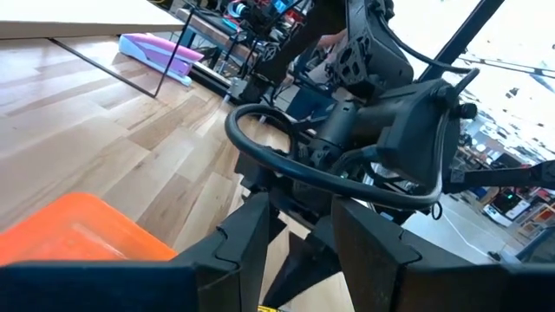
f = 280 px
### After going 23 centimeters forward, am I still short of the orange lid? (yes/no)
No

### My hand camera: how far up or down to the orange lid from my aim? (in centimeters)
7.9 centimeters down

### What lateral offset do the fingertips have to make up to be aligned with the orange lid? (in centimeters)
17.8 centimeters left

